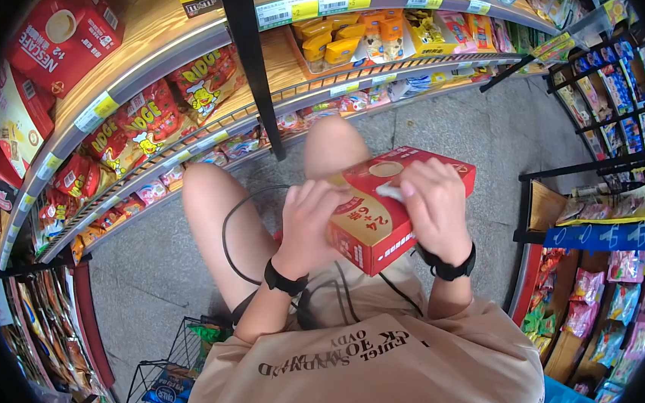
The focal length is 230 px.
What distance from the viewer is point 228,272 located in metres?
0.36

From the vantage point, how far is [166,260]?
0.79 m

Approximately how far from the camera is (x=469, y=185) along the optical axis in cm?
30.5

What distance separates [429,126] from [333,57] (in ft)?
2.41

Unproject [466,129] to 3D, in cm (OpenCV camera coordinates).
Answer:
(74.0, -36.8, 99.1)

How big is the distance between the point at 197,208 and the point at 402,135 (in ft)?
2.79

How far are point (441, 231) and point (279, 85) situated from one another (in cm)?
48.2

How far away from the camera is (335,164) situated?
396 millimetres

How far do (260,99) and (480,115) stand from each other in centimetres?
121.5

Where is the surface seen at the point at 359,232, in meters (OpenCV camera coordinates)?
(0.037, 0.031, 0.231)

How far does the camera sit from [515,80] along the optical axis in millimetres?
1109

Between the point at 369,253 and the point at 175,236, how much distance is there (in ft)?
2.88

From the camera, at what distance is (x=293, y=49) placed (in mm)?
497

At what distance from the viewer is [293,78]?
1.638ft

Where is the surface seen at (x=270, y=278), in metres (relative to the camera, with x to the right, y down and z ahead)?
(-0.071, 0.105, 0.300)

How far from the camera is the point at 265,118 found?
0.45m

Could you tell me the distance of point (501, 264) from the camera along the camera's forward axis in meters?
1.01
